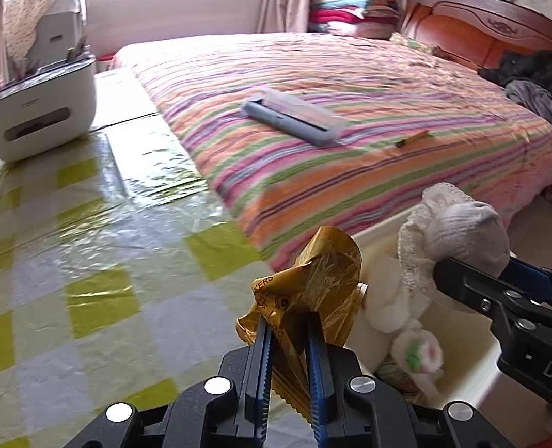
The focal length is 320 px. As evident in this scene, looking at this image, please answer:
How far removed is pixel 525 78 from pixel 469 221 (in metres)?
1.757

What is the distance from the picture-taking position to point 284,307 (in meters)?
0.105

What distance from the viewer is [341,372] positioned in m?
0.080

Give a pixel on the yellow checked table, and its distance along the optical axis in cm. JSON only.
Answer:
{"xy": [27, 271], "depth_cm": 22.1}

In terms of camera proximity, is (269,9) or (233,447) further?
(269,9)

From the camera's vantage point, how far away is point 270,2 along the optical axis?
7.631ft

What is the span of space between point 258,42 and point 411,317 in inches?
44.77

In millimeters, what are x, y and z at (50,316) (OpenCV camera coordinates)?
(-174, 66, 192)

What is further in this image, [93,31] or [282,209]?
[93,31]

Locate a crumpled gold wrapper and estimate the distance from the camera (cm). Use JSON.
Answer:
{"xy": [316, 276], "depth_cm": 11.3}

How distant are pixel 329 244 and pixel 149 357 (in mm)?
142

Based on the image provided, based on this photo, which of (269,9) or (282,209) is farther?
(269,9)

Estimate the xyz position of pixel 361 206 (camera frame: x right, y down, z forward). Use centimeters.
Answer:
(10.5, -2.2, 38.5)

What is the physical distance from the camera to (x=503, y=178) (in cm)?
66.2

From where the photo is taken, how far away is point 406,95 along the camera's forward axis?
2.269 feet

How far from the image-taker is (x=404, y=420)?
5.7 cm

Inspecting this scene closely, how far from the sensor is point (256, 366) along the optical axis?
0.267ft

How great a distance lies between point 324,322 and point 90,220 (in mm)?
262

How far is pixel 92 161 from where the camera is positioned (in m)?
0.368
